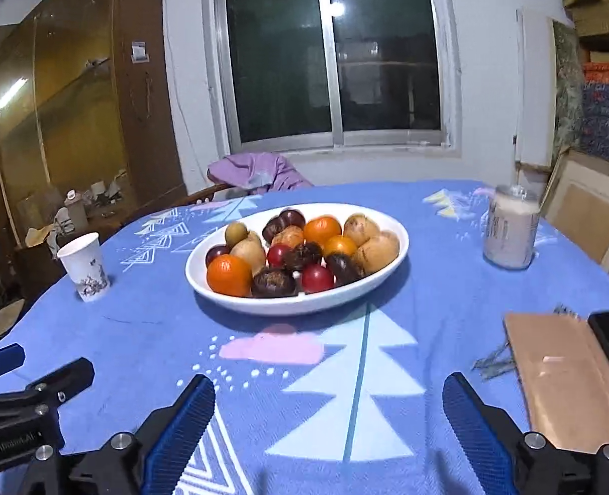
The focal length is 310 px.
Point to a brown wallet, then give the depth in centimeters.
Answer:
(570, 382), 14.6 centimeters

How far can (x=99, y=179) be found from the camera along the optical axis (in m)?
1.37

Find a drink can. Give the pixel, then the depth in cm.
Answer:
[512, 226], 28.7 cm

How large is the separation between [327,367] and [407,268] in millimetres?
167

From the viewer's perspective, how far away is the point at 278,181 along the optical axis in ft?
3.80

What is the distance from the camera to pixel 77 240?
1.279ft

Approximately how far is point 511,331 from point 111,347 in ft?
1.28

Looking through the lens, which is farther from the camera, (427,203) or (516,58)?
(516,58)

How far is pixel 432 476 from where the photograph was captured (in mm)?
124

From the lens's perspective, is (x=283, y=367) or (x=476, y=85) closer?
(x=283, y=367)

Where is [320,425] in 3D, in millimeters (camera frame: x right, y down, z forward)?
(9, 112, 174)

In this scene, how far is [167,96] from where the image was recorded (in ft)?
4.33

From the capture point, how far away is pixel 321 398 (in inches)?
7.64

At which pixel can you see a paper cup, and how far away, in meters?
(85,265), 0.355 meters

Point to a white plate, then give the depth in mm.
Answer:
(379, 279), 264 mm

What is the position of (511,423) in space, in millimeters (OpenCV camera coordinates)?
(58, 47, 62)

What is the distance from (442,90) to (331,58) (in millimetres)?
554

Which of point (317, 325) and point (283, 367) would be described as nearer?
point (283, 367)

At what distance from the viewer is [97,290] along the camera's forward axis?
37.8 cm

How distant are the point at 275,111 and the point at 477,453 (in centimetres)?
164.3

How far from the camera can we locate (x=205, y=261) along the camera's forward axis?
1.142 ft
